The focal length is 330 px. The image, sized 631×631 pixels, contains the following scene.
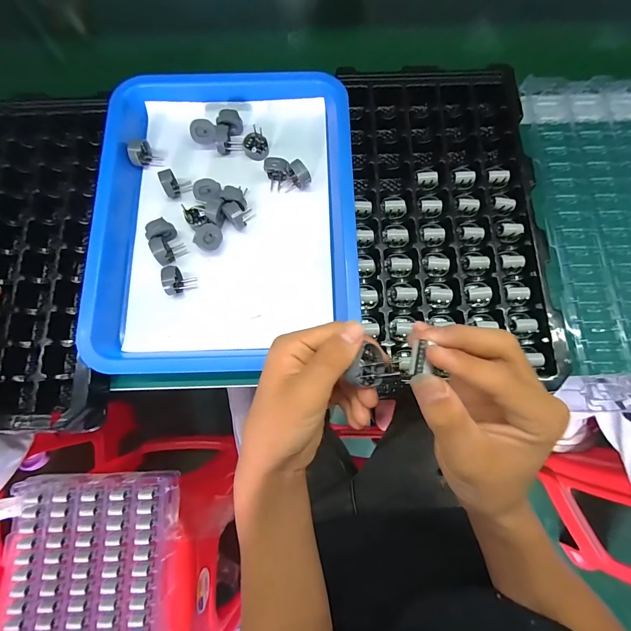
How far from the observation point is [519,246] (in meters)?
0.338

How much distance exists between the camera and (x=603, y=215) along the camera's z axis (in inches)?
13.88

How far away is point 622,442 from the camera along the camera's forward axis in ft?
1.699

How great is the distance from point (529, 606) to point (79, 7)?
1727 millimetres

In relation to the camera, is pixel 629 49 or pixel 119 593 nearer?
pixel 119 593

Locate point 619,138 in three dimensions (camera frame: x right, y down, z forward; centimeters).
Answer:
(34.0, -19.8, 37.1)

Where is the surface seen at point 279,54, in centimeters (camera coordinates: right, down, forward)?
(-15.2, -110.1, 139.9)

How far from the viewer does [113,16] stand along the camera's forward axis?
45.16 inches

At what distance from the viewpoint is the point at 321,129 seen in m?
0.393

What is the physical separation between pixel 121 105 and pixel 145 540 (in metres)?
0.574

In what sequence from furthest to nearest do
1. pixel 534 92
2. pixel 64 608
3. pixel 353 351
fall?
1. pixel 64 608
2. pixel 534 92
3. pixel 353 351

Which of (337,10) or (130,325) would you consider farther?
(337,10)

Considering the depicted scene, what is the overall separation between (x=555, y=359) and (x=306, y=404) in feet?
0.802

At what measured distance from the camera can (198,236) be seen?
0.344 m

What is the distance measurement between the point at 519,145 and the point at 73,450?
3.587 ft

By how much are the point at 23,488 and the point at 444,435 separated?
2.087 ft

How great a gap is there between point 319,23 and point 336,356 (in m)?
1.508

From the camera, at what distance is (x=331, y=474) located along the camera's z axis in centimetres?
47.2

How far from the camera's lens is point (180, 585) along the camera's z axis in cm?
49.2

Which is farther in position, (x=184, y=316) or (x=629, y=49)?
(x=629, y=49)

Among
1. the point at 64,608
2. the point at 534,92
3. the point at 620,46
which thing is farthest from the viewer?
the point at 620,46

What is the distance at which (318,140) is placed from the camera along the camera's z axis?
1.280 feet

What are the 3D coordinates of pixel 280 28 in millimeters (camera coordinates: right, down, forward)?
(-138, -1136, 1311)
